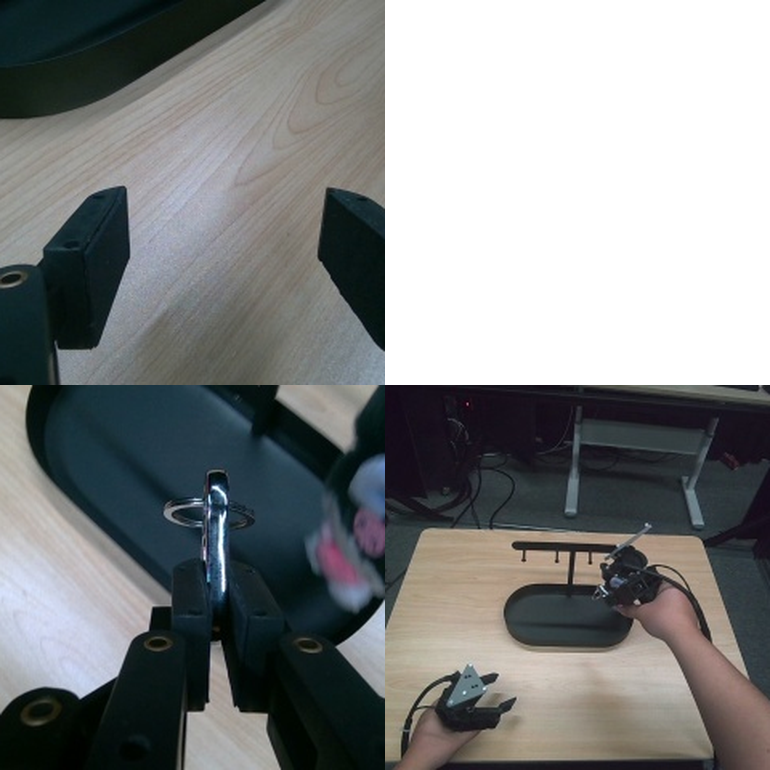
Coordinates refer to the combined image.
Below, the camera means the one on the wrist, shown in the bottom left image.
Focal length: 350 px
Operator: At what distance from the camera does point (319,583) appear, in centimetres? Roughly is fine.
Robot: 26 cm.
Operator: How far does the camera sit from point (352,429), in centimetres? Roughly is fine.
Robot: 28 cm.
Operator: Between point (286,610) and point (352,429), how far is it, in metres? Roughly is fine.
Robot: 0.15 m.
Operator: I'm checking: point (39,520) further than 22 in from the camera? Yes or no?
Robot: No.
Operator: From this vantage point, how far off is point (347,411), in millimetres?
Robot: 279 mm.
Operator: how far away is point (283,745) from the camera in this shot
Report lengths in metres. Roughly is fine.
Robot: 0.07 m.
